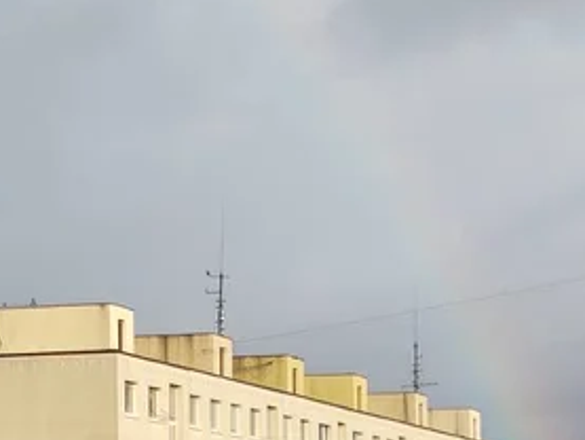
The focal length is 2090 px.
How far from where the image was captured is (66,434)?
75675 millimetres

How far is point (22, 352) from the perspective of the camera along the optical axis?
79.7 meters

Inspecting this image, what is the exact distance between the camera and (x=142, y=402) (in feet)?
256

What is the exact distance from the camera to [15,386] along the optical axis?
251 ft

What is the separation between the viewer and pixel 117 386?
248 feet

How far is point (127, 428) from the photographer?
76404 millimetres

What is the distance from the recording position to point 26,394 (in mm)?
76470

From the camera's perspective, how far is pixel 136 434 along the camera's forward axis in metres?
77.2

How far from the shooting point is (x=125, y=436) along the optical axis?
76.1 metres
